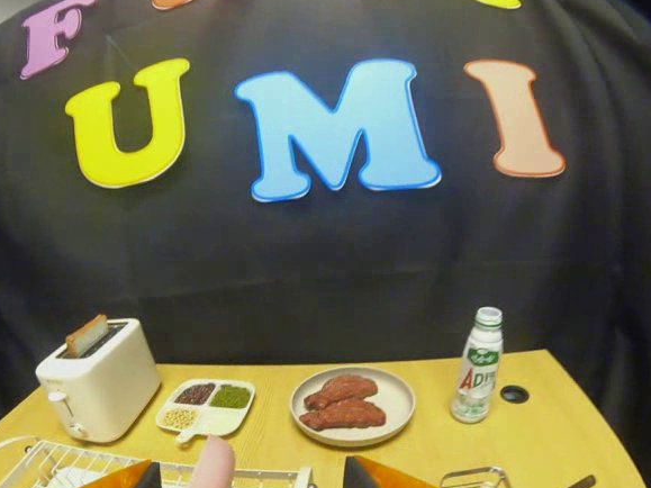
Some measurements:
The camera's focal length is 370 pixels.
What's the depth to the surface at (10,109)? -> Approximately 64 centimetres.
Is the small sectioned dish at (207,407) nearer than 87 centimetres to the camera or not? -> Yes.
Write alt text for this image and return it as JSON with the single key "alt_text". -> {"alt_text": "Tabletop with a toaster, food on dishes and a bottle, in front of a black backdrop with colourful letters"}
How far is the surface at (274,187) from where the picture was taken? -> Approximately 68 centimetres.
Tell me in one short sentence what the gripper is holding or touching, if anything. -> The gripper doesn't appear to be holding anything.
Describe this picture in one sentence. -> A light wooden table in front of a black cloth with big colourful letters holds a white toaster with bread in it, a divided dish of small beans or grains, a plate with two brown pieces of food, a white bottle and a white wire rack.
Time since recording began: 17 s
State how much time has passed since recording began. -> 17 seconds
